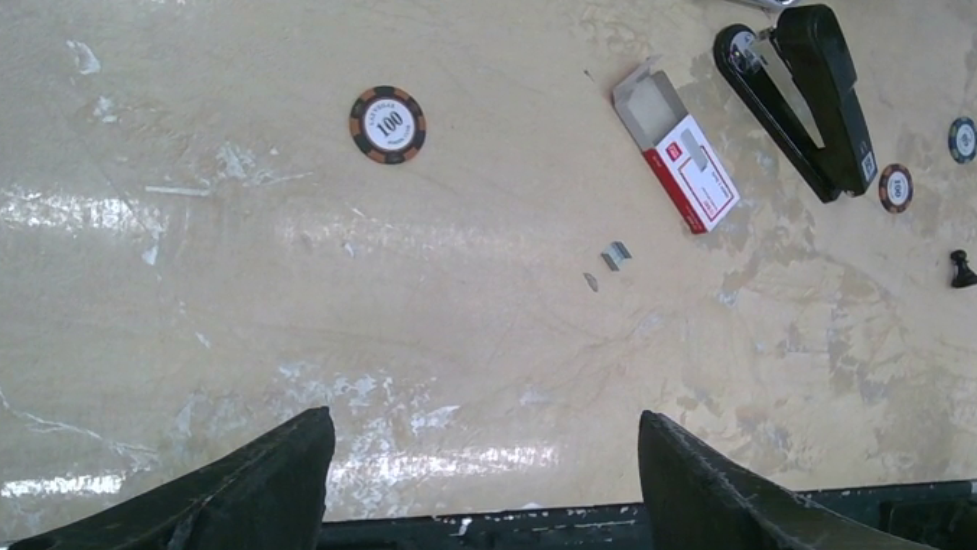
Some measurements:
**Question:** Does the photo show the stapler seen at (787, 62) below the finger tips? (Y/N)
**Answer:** N

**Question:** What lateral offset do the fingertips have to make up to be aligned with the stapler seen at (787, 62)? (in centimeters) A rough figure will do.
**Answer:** 18 to the right

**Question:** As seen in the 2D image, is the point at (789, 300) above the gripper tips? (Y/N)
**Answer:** Y

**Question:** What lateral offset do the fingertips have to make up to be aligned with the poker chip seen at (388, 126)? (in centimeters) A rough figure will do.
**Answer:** 6 to the left

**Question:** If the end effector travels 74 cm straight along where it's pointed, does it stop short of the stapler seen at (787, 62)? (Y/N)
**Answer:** N

